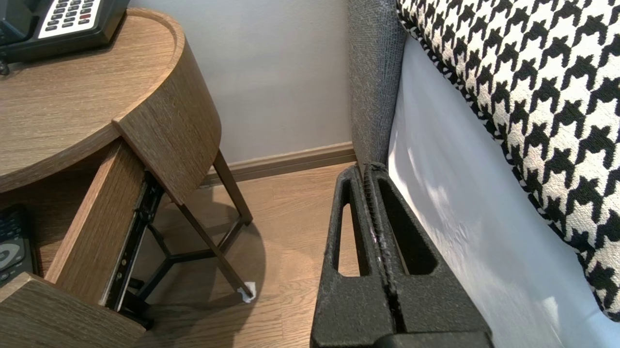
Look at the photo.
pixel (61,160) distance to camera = 306 mm.
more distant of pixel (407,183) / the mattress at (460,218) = Pixel (407,183).
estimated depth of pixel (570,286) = 202 mm.
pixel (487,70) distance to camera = 172 mm.
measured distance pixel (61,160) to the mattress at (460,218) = 405 mm.
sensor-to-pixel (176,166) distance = 403 mm.
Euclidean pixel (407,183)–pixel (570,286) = 271 mm.
